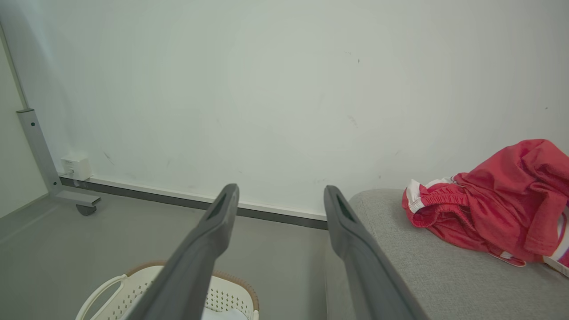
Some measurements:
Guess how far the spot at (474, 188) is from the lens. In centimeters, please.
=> 30.2
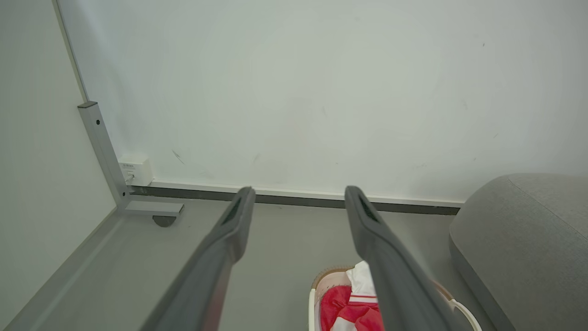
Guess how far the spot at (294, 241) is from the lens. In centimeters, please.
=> 71.9
